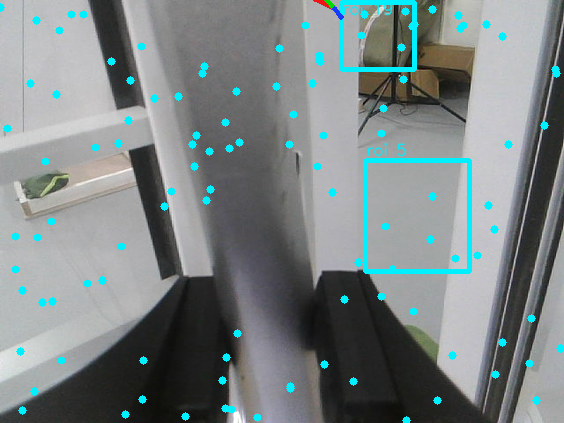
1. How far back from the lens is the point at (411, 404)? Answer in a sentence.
The point at (411, 404) lies at roughly 0.067 m from the camera.
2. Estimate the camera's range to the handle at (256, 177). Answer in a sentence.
Along the camera's viewing axis, the handle at (256, 177) is 0.086 m out.
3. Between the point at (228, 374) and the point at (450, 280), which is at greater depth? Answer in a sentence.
Between the point at (228, 374) and the point at (450, 280), the more distant from the lens is the point at (450, 280).
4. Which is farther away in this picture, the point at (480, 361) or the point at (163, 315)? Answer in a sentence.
Depth comparison of the point at (480, 361) and the point at (163, 315): the farther is the point at (480, 361).
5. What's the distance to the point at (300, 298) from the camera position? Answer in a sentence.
The depth of the point at (300, 298) is 0.100 m.
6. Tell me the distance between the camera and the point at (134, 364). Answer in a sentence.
The distance from the camera to the point at (134, 364) is 0.074 m.
